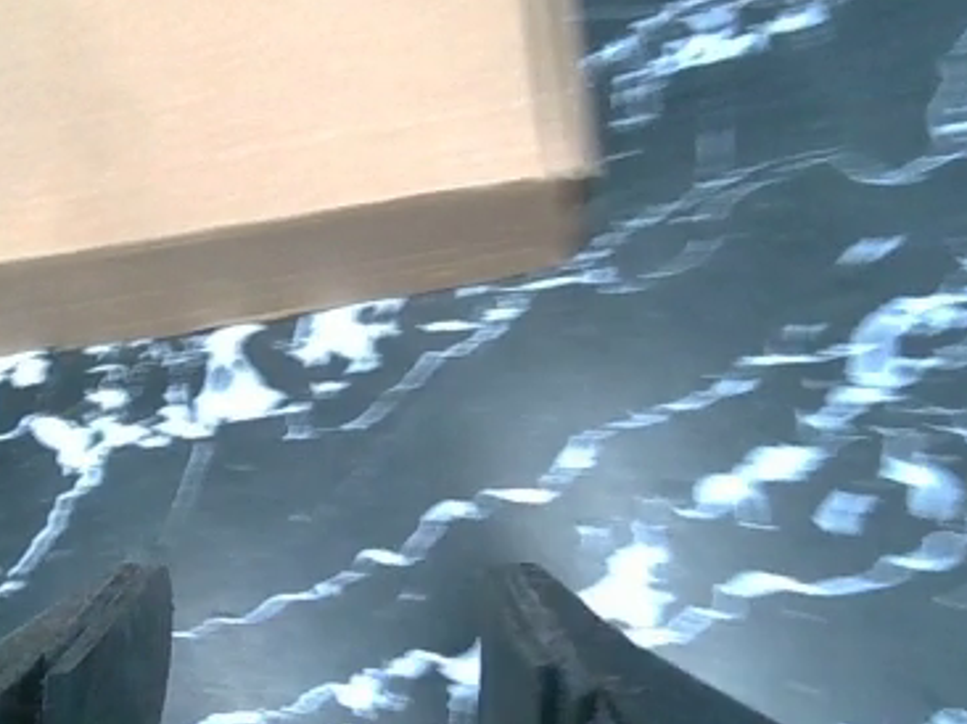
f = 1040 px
(1) Would a move to the left bring the gripper in line with the brown box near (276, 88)?
Options: No | Yes
Solution: Yes
(2) How far should I advance the hand so its fingertips are level with the brown box?
Options: 6 inches | 4 inches
Solution: 6 inches
